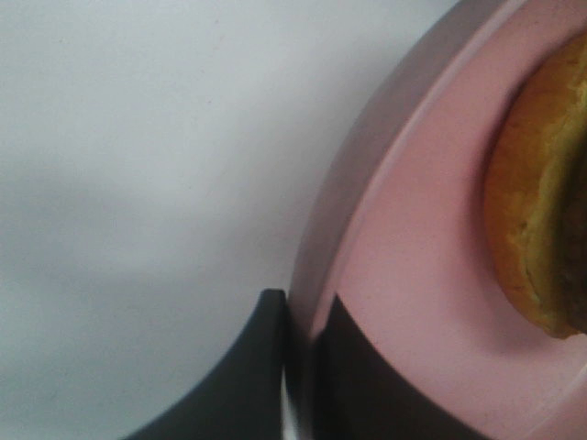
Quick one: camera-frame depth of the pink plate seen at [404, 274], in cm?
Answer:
11.9cm
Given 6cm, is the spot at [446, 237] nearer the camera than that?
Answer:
no
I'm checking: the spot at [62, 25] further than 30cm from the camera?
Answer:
no
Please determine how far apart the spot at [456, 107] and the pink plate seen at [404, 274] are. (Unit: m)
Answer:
0.044m
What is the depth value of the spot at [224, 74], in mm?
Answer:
177mm
